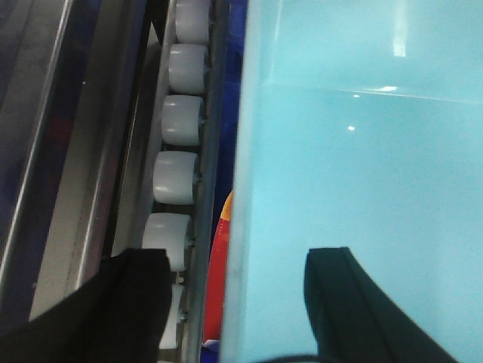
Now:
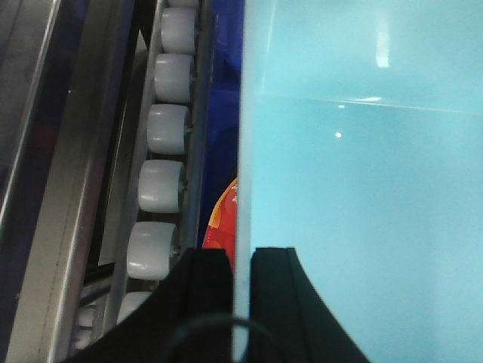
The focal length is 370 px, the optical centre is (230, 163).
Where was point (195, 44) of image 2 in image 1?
[210, 34]
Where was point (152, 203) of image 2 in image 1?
[166, 195]
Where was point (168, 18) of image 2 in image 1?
[183, 8]
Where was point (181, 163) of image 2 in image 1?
[195, 155]
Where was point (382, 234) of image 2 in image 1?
[400, 228]
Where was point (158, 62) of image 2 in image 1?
[172, 52]
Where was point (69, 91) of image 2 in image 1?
[84, 83]
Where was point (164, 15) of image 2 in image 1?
[178, 5]
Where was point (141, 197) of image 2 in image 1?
[156, 188]
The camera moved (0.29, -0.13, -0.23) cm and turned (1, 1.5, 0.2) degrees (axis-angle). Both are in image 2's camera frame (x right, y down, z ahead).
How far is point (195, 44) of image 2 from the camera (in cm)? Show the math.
In image 1: (210, 34)
Lens distortion: small
Corrected for the turn = (210, 34) rotated by (-1, -1.5, -0.2) degrees = (200, 41)
Shift in x = 200 - 195 = 5 px, too small to triangulate
Estimated depth ≈ 26.3 cm
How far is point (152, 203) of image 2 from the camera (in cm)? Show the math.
In image 1: (166, 195)
Lens distortion: small
Corrected for the turn = (166, 195) rotated by (-1, -1.5, -0.2) degrees = (156, 202)
Shift in x = 156 - 152 = 4 px, too small to triangulate
Estimated depth ≈ 21.7 cm
